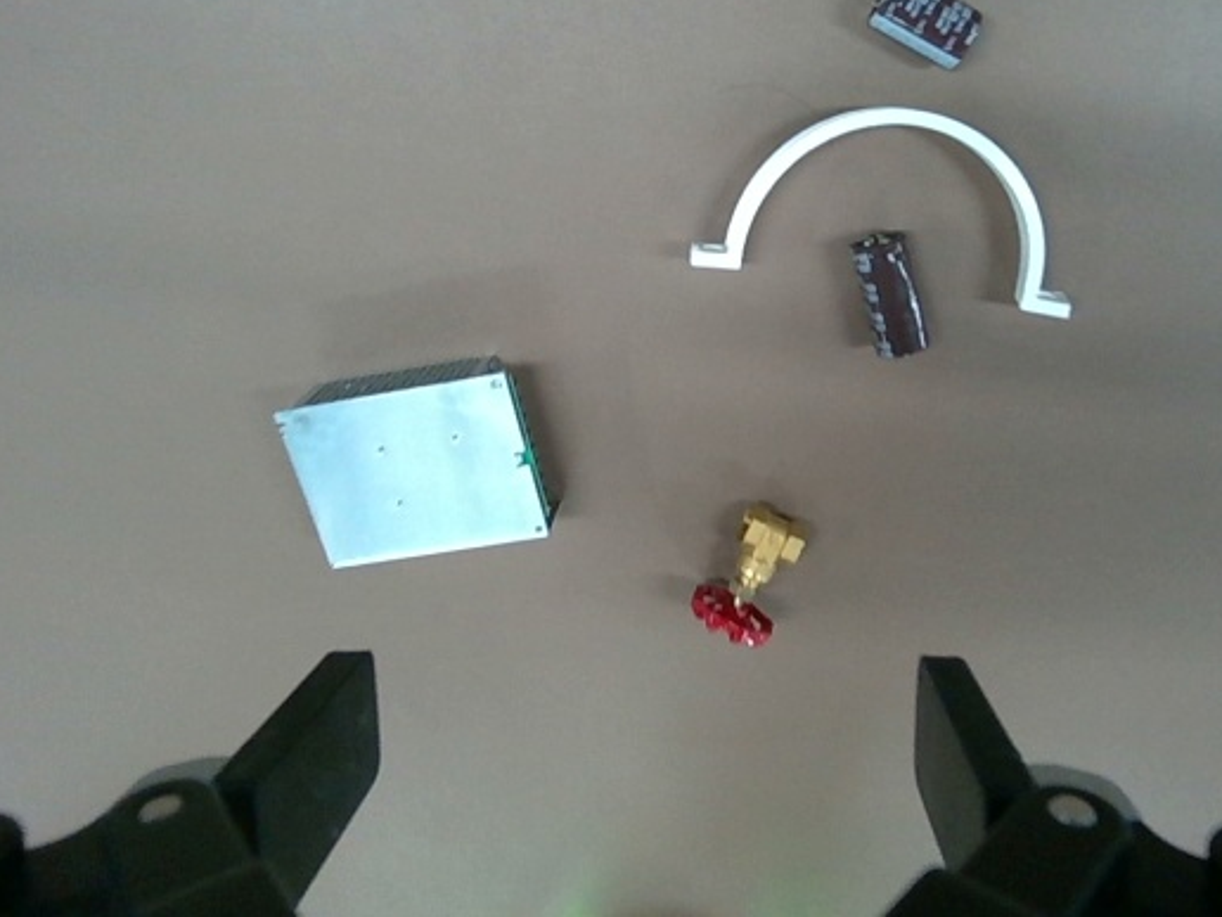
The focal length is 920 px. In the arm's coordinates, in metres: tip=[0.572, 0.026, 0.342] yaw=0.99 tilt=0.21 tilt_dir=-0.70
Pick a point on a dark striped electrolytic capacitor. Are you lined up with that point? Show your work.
Dark striped electrolytic capacitor: pixel (882, 264)
Where the gripper would land: (700, 281)
Offset right in the image ≈ 0.094 m
Offset up in the image ≈ 0.014 m
Image right, in the arm's axes = (cos(yaw), sin(yaw)) = (cos(0.99), sin(0.99)) = (0.549, 0.836)
Image up, in the arm's axes = (-sin(yaw), cos(yaw)) = (-0.836, 0.549)
Move = offset right * image right + offset up * image up = 0.094 * (0.549, 0.836) + 0.014 * (-0.836, 0.549) = (0.040, 0.086) m
New position = tip + move = (0.572, 0.026) + (0.040, 0.086) = (0.612, 0.112) m
Length of the move = sqrt(0.040^2 + 0.086^2) = 0.095 m
Lined up (within 0.02 m)? 0.095 >= 0.02, so no
